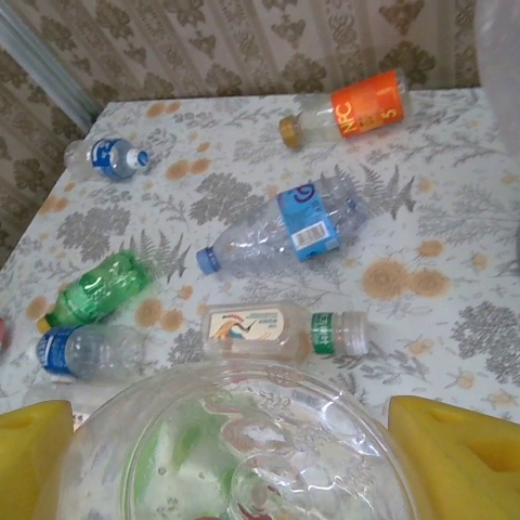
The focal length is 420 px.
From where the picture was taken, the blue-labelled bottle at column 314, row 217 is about 45 cm away.
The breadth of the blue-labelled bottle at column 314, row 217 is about 8 cm.
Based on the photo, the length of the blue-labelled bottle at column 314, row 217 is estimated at 20 cm.
